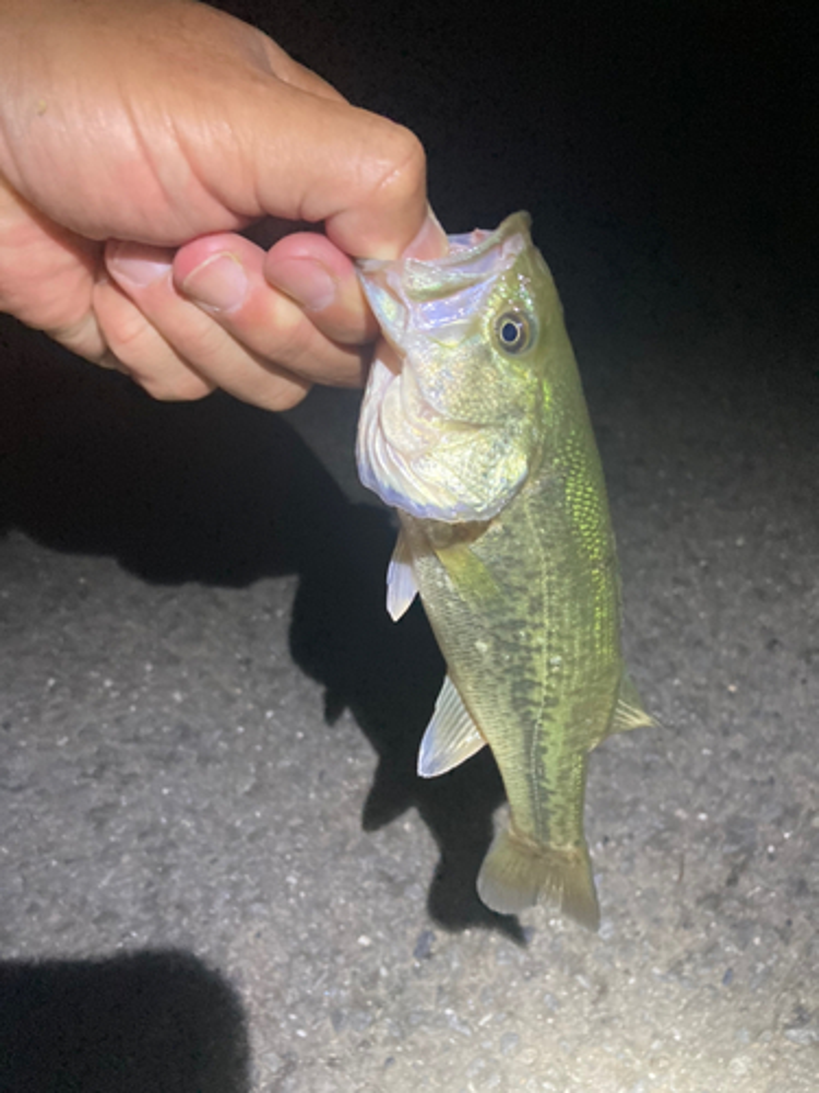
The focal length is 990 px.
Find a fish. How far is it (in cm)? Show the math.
Pixel: (501, 541)
Edge pixels: (455, 239), (566, 914)
Apparent size = sqrt((566 - 455)^2 + (914 - 239)^2) = 684 px
Physical size: about 17.0 cm
Depth = focal length * physical size / apparent size = 990 * 17.0 / 684 = 24.6 cm
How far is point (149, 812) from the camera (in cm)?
36.6
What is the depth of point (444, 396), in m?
0.23
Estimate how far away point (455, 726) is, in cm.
27.1
